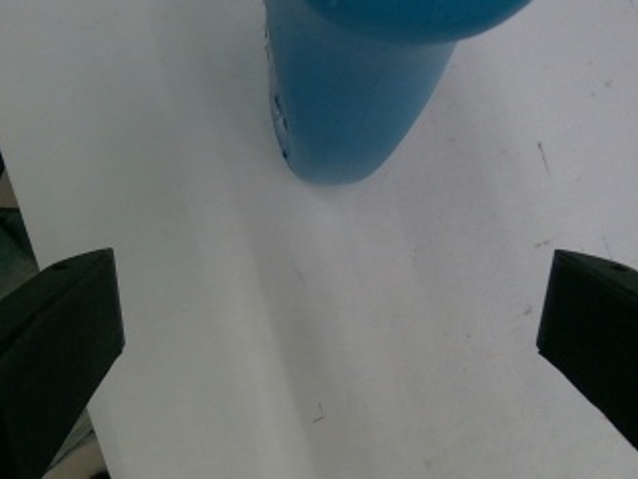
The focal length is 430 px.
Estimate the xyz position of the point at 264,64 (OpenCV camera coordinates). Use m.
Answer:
(-0.026, -0.081, 0.200)

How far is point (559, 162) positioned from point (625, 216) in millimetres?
38

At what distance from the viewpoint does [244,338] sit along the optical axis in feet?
0.64

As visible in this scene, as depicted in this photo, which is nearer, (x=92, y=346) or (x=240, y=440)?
(x=92, y=346)

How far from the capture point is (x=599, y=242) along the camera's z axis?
0.672 ft

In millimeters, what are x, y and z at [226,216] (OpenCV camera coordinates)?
(-43, -11, 197)

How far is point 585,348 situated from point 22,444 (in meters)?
0.10

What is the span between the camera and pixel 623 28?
0.21m

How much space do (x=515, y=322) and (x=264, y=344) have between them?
0.11m

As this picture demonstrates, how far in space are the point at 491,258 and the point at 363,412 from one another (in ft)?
0.30

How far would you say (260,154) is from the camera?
0.651 ft

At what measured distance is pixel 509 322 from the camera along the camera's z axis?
0.662 ft

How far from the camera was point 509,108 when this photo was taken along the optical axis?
0.671 feet

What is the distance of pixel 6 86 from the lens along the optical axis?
0.19m

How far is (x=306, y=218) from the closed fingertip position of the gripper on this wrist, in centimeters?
8.8

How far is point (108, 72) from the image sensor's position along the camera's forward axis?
0.20 metres

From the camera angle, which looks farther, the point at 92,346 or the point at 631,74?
the point at 631,74

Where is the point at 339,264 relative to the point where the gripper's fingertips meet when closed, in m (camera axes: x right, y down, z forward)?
(0.008, 0.005, 0.086)

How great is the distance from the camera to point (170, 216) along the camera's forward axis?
0.20m

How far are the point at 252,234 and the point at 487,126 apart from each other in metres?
0.12

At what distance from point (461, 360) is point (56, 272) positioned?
0.17 m

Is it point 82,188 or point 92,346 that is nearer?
point 92,346

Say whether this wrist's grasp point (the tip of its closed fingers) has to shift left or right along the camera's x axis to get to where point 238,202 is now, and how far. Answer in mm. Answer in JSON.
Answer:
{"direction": "left", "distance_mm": 38}

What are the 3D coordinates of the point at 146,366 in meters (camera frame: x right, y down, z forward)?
(-0.079, 0.058, 0.193)

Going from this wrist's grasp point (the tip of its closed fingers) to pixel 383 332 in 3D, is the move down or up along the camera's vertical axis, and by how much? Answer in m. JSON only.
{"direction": "down", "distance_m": 0.036}
